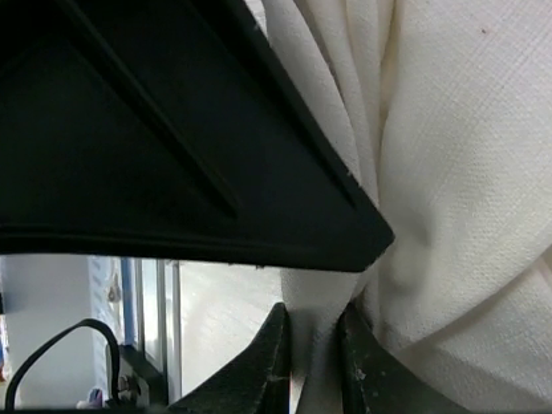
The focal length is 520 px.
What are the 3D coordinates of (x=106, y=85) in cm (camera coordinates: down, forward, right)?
(-2.1, 9.5, -2.9)

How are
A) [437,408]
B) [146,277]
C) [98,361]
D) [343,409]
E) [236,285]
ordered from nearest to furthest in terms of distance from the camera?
[437,408] → [343,409] → [236,285] → [146,277] → [98,361]

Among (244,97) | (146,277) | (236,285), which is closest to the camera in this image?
(244,97)

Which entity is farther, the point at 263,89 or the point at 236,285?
the point at 236,285

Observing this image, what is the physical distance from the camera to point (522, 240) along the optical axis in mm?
103

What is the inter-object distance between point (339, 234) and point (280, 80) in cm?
3.3

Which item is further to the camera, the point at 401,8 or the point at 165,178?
the point at 401,8

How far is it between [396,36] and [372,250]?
0.056 meters

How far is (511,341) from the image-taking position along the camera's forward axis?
4.25 inches

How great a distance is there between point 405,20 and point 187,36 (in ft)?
0.189

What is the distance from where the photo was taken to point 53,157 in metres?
0.093

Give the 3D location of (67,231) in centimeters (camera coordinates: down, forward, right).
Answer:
(0.4, 9.0, -3.5)

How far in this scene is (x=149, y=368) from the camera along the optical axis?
28.5cm

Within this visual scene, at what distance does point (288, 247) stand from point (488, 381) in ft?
0.189

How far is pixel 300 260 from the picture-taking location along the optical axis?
106 mm

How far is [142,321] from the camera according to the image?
29.9 cm

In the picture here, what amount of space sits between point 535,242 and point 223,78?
2.74 inches

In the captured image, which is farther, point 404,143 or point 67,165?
point 404,143

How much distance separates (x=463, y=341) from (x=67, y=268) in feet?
1.175

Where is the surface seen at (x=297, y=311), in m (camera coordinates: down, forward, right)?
(0.028, 0.139, 0.006)

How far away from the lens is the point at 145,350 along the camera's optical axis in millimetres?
300

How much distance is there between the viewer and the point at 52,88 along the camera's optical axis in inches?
3.65

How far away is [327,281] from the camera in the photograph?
0.133 m
